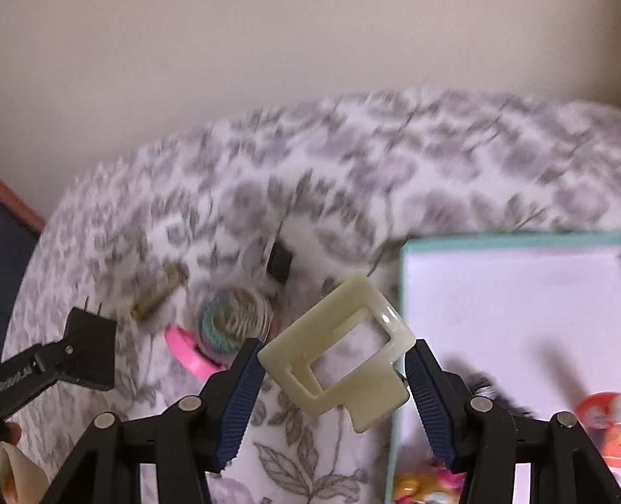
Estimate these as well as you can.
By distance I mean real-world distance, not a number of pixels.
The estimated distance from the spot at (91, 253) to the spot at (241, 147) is 32.0 centimetres.
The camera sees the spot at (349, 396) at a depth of 10.3 centimetres.
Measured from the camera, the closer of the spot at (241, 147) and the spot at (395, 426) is the spot at (395, 426).
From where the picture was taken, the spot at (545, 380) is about 16.1 centimetres away.
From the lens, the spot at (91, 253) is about 43.5 centimetres away.
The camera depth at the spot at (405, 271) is 21.4 centimetres.
